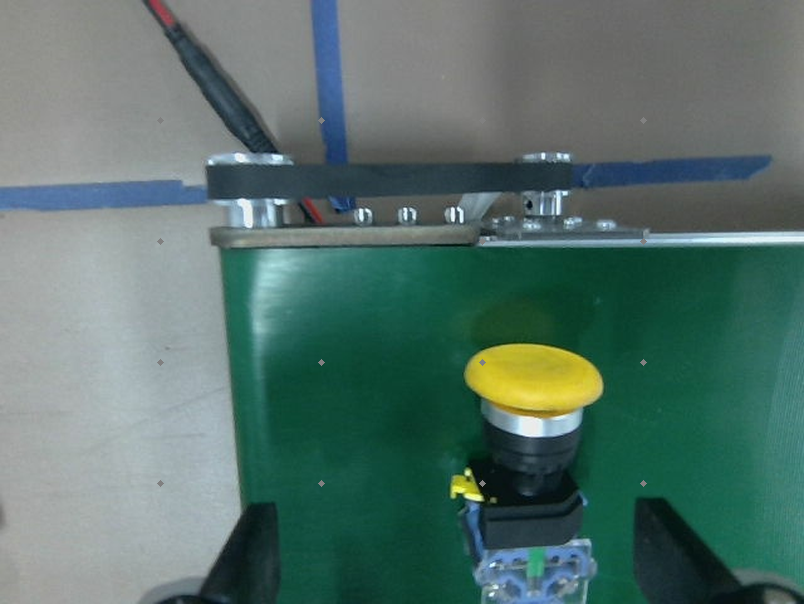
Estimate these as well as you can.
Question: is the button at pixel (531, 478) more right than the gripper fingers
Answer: Yes.

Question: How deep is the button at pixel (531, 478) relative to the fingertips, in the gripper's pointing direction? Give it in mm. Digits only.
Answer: 14

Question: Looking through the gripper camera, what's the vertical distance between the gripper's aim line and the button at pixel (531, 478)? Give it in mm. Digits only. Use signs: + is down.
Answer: -4

